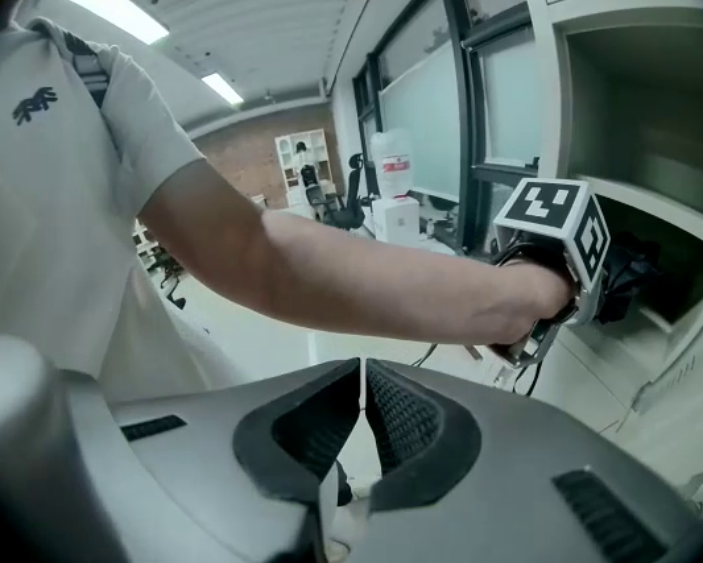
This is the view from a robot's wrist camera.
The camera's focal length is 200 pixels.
the depth at the surface at (470, 218)? -> 127 cm
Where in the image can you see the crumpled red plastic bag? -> This image doesn't seem to have a crumpled red plastic bag in it.
Do you see a brick wall anywhere? Write 1 for yes and 0 for no. -> 1
how far away is the surface at (489, 294) from the camera in this shot -> 13 cm
